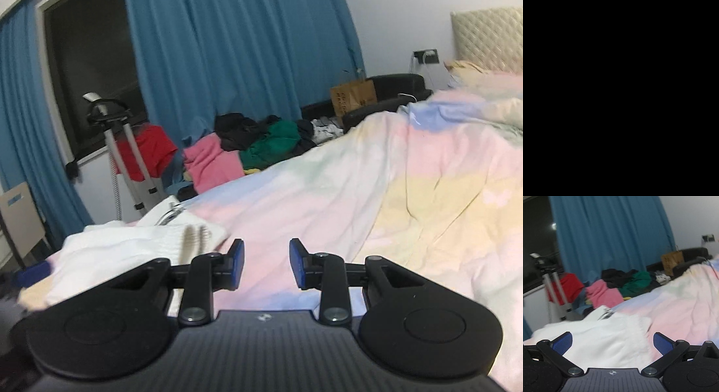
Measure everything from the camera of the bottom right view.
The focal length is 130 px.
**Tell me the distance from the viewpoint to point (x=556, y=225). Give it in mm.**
1306 mm

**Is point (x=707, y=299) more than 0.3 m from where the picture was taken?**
yes

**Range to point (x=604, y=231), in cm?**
153.5 cm

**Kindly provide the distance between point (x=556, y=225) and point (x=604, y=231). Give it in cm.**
62.9 cm

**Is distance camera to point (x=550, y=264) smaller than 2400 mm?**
yes

